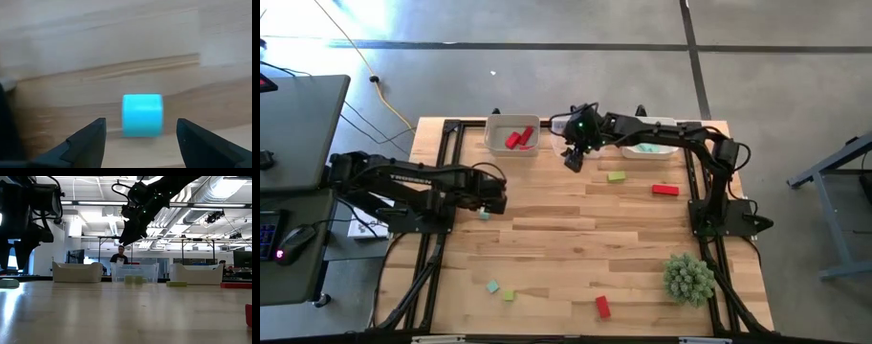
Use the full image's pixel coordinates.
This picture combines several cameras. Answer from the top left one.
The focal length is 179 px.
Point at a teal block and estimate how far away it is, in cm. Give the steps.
Pixel: (143, 114)
Opposite edges: (142, 93), (142, 136)
Size in the image = 136 - 93 = 43 px
True size ≈ 3.3 cm
Depth = focal length × true size / size in the image = 179 × 3.3 / 43 = 13.7 cm
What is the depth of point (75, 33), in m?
0.132
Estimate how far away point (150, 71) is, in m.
0.139
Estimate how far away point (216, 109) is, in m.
0.146
